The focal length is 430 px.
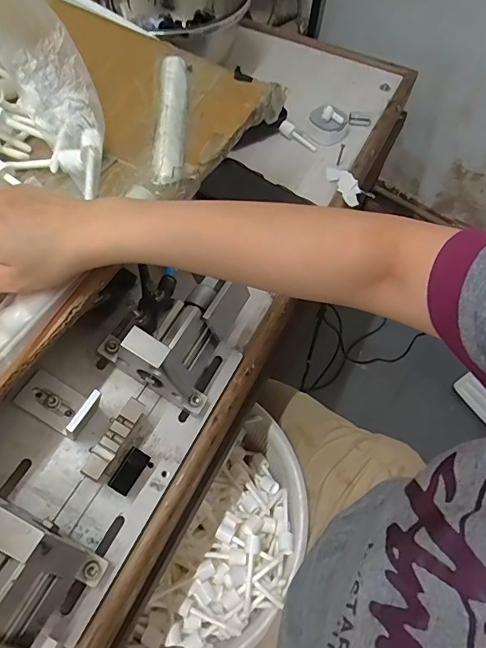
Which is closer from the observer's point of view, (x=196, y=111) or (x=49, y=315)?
(x=49, y=315)

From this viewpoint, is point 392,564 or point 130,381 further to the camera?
point 130,381

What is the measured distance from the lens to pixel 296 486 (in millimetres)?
568

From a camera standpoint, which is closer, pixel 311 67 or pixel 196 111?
pixel 196 111

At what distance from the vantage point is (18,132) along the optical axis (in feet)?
1.31

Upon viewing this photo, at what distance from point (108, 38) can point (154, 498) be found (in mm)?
494

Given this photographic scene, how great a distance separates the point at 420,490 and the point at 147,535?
0.23 meters

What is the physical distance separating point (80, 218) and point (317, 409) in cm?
47.8

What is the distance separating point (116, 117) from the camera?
434mm

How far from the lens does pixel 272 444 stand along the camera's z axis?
0.60m

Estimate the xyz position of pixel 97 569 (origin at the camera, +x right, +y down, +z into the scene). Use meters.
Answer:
(-0.112, 0.190, 0.331)

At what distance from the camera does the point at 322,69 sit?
81.5 centimetres

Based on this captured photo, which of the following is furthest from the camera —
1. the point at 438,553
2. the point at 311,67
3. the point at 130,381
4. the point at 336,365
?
the point at 336,365

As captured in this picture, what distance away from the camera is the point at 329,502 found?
53.3 cm

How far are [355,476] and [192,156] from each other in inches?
16.22

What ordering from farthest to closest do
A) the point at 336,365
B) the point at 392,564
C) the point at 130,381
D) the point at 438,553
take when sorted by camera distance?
1. the point at 336,365
2. the point at 130,381
3. the point at 392,564
4. the point at 438,553

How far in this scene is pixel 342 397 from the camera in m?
1.00

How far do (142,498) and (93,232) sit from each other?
0.23 m

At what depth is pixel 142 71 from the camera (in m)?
0.46

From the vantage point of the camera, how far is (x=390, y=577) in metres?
0.25

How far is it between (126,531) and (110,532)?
0.042 ft

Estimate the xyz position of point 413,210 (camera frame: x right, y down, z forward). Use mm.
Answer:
(624, -417, 1607)

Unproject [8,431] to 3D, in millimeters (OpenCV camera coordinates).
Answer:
(-195, 89, 356)
